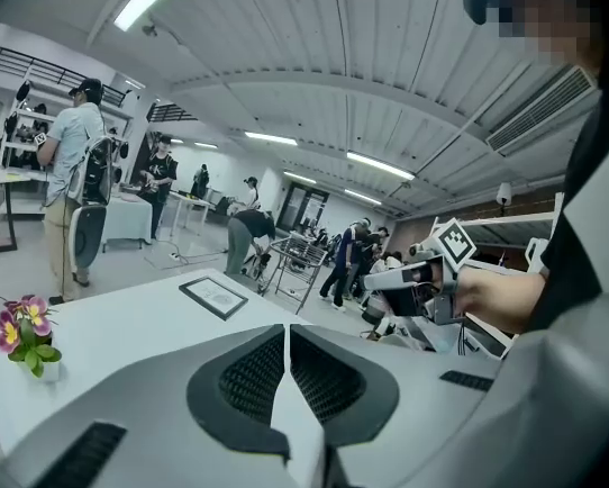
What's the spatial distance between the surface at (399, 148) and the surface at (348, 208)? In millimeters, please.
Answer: It's about 2061 mm.
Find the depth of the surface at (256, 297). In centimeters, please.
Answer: About 66.9 cm from the camera.
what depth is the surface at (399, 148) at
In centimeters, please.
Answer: About 261.9 cm.
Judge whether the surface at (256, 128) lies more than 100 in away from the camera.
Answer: Yes
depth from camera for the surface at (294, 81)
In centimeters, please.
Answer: Approximately 160.4 cm.
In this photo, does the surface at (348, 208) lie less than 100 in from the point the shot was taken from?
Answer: No
